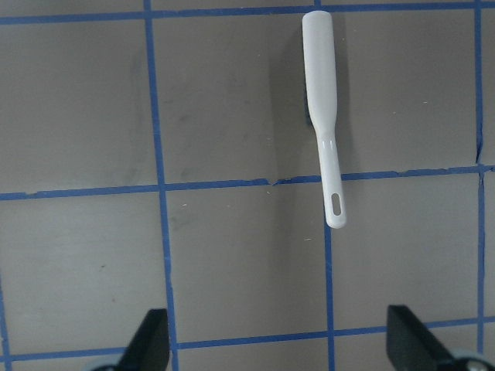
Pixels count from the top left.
Along the approach vector, what's the offset from the TCP to the white brush handle at pixel [317, 22]?

About 31.6 cm.

Please give the horizontal and the vertical move that line up the jaws with the white brush handle at pixel [317, 22].

Right: 7.1 cm / up: 23.2 cm.

